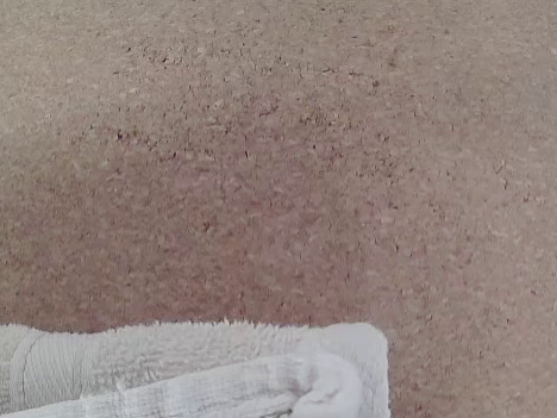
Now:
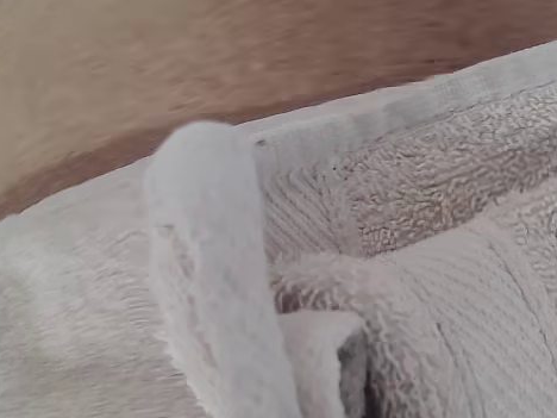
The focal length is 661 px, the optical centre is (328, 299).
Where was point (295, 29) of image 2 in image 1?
[250, 25]
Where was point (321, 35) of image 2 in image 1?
[271, 34]
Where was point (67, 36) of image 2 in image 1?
out of view
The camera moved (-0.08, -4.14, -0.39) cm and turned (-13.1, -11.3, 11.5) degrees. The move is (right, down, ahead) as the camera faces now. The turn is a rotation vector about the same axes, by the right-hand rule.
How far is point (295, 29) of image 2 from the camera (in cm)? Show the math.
Same point in image 1: (250, 25)
Lens distortion: too large to triangulate
Depth ≈ 15.1 cm
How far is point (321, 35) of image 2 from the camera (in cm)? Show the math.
Same point in image 1: (271, 34)
Lens distortion: too large to triangulate
Depth ≈ 15.1 cm
